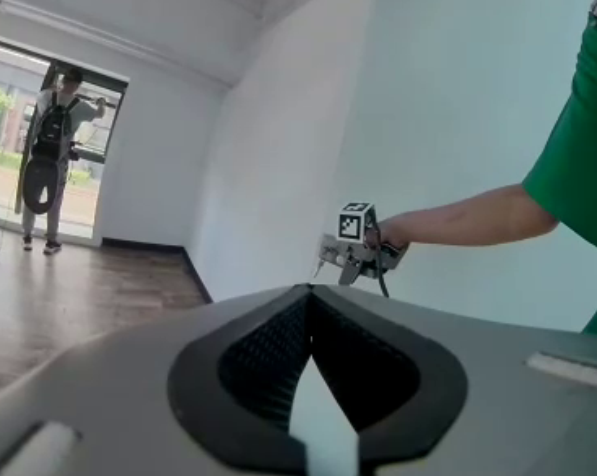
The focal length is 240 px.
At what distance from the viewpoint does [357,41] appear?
39.42 inches

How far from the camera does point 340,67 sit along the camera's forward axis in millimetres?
1087

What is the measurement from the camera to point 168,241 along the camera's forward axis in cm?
259.5

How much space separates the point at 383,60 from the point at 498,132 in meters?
0.620

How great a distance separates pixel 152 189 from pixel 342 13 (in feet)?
7.803

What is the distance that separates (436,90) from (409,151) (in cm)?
25.6

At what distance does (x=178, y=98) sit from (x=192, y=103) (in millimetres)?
165

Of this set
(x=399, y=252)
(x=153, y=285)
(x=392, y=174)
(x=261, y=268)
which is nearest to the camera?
(x=399, y=252)

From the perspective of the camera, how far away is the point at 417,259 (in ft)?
2.704

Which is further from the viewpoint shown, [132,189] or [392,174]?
[132,189]

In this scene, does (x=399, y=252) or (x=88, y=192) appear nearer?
(x=399, y=252)

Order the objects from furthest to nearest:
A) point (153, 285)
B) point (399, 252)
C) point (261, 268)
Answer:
point (153, 285)
point (261, 268)
point (399, 252)

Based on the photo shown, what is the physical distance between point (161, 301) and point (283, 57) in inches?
84.21

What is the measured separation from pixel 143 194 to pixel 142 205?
4.75 inches

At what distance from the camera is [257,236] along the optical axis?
5.046ft

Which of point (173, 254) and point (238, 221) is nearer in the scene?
point (238, 221)

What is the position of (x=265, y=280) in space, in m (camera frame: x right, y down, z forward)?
(-0.184, 0.243, 1.439)

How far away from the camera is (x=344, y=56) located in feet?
3.509

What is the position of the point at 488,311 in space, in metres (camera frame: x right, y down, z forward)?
(0.561, 0.254, 0.648)

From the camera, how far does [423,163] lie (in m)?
0.758

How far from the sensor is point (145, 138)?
2143 mm

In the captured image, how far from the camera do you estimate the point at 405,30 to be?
0.760 meters

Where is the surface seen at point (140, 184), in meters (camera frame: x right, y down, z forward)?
(-1.628, -0.471, 2.267)
